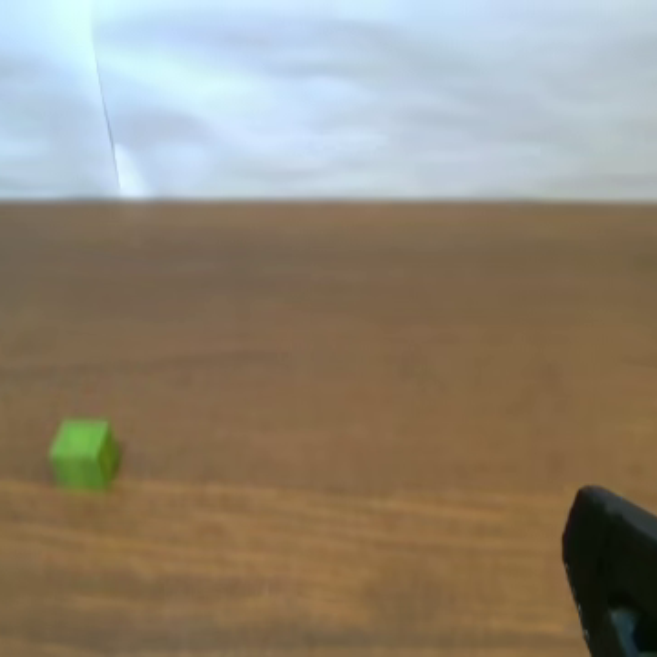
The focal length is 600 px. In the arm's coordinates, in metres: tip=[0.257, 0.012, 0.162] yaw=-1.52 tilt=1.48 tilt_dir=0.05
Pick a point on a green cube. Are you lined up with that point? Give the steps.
Green cube: at (86, 451)
Where the gripper would land if it went straight down: below the picture
Gap right in the picture ≈ -0.108 m
Gap up in the picture ≈ 0.167 m
Picture right, in the arm's axes = (cos(yaw), sin(yaw)) = (cos(-1.52), sin(-1.52)) = (0.051, -0.999)
Picture up, in the arm's axes = (-sin(yaw), cos(yaw)) = (0.999, 0.051)
Move = gap right × picture right + gap up × picture up = -0.108 × (0.051, -0.999) + 0.167 × (0.999, 0.051) = (0.161, 0.116) m
Target = tip + move = (0.257, 0.012) + (0.161, 0.116) = (0.418, 0.128) m
Length of the move = √(0.161² + 0.116²) = 0.198 m
Lined up (within 0.02 m)? 0.198 ≥ 0.02, so no
